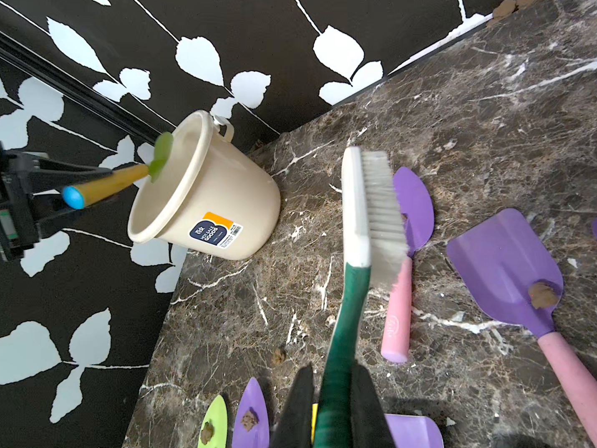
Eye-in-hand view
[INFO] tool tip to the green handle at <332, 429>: 0.9 inches
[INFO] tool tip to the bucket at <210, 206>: 14.0 inches
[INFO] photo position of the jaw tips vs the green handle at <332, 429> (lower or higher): higher
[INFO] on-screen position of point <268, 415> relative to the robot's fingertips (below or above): below
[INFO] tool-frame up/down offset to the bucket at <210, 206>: down: 3.1 inches
